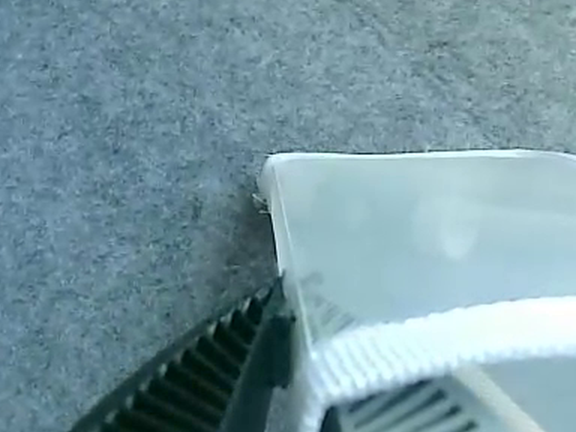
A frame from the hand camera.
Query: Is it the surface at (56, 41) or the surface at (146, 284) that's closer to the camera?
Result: the surface at (146, 284)
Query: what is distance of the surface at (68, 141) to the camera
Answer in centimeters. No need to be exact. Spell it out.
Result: thirty-two centimetres
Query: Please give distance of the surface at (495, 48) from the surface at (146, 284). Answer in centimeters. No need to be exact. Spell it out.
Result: twenty centimetres
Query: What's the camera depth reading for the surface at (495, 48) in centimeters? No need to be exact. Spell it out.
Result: thirty-three centimetres
